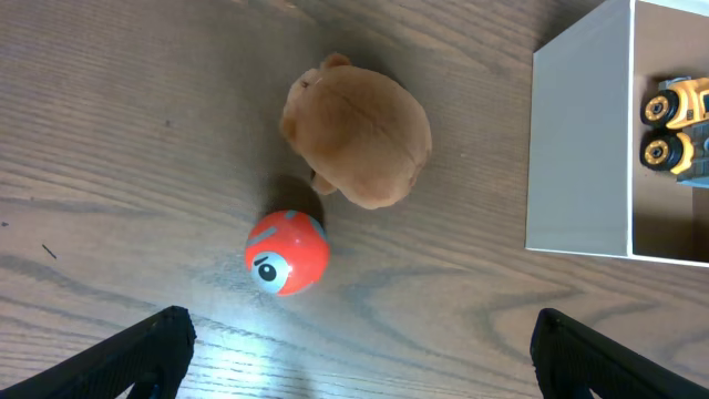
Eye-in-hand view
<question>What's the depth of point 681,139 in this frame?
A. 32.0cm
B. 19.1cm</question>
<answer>A</answer>
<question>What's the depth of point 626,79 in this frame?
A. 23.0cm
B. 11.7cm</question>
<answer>A</answer>
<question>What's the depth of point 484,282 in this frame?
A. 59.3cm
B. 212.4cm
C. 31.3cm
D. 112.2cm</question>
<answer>C</answer>
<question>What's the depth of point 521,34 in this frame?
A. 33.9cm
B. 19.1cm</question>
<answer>A</answer>
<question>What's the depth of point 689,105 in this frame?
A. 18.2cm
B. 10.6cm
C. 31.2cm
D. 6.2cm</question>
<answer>C</answer>
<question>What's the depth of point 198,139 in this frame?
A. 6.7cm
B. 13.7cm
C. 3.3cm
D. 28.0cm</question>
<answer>D</answer>
